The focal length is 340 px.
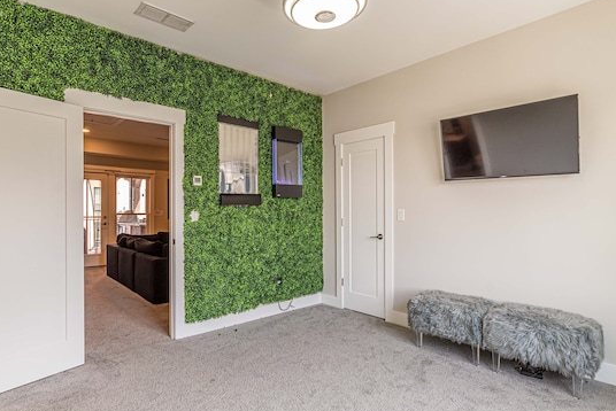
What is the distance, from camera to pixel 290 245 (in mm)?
4530

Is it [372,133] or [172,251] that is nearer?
[172,251]

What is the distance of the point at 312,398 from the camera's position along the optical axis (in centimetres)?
237

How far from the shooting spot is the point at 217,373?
8.85 ft

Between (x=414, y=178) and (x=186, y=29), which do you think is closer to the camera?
(x=186, y=29)

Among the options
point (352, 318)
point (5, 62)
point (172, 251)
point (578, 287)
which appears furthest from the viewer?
point (352, 318)

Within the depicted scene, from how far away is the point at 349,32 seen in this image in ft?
10.4

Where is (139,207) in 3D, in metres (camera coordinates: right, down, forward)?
(-4.36, 0.05, 8.59)

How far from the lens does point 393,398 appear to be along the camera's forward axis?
7.93 feet

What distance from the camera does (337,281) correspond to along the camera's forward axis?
477 cm

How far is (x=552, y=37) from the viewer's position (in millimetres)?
3055

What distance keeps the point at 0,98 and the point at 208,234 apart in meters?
2.05

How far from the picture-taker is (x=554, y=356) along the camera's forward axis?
2.58 metres

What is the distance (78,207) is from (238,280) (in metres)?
1.83

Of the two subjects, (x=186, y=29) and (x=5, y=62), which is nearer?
(x=5, y=62)

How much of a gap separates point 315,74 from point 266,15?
4.51 feet

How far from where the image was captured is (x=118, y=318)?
13.1 ft

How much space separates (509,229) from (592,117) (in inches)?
42.0

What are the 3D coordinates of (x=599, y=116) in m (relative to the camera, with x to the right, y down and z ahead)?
(2.26, -0.69, 2.85)

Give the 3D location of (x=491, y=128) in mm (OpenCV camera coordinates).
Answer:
(1654, -701, 3257)

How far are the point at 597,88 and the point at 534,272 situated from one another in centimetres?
155

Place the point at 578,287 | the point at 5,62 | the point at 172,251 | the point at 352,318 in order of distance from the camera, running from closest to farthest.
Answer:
the point at 5,62
the point at 578,287
the point at 172,251
the point at 352,318

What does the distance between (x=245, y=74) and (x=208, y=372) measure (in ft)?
10.5
